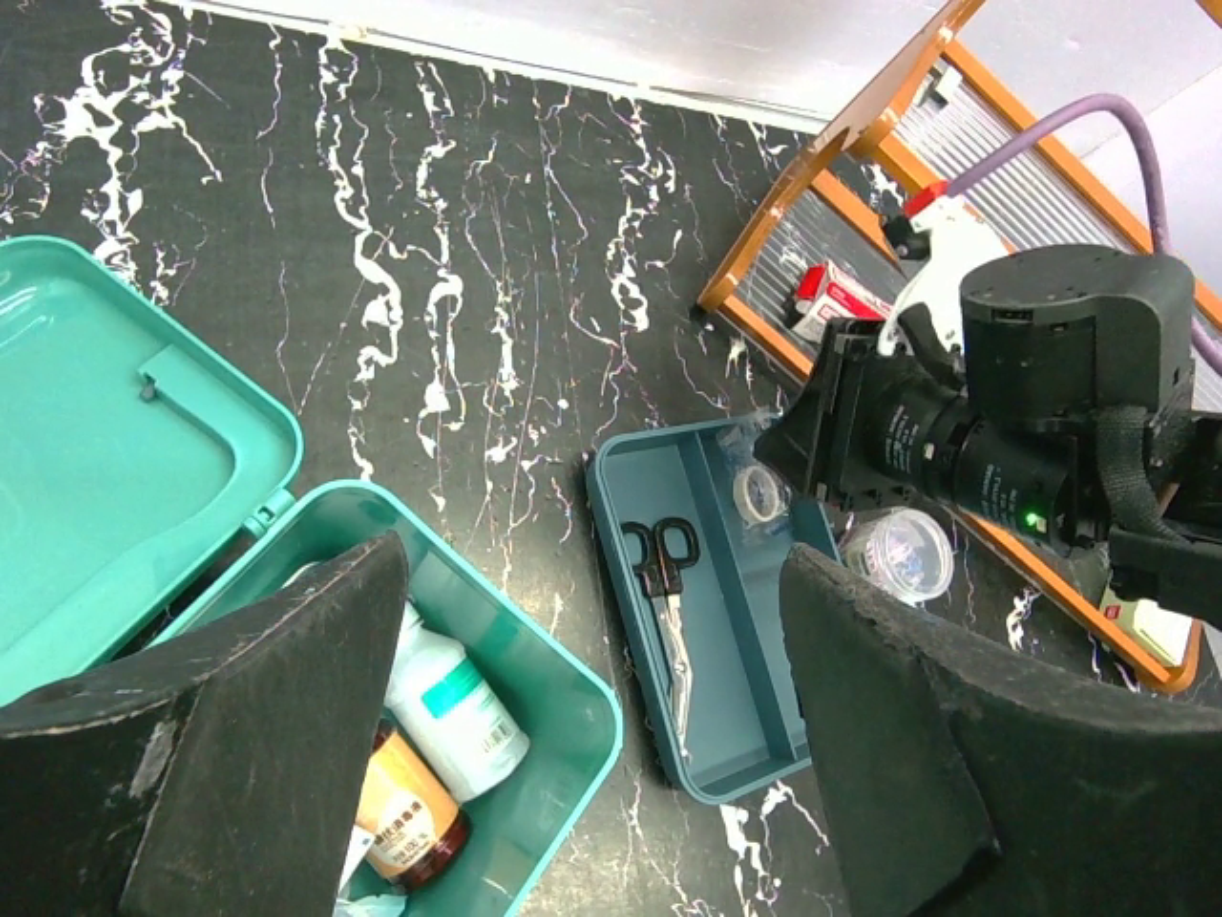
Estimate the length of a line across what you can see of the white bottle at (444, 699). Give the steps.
Real size ≈ 4.0 cm
Endpoints: (406, 727), (479, 675)
Apparent size = sqrt((479 - 406)^2 + (727 - 675)^2) = 90 px
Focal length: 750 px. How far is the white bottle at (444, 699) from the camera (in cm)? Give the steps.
Depth = focal length * real size / apparent size = 750 * 4.0 / 90 = 33.3 cm
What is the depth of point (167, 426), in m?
0.297
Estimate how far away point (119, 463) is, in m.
0.288
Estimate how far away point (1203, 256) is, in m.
0.732
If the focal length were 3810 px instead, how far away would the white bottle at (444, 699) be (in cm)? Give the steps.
Depth = focal length * real size / apparent size = 3810 * 4.0 / 90 = 169.3 cm
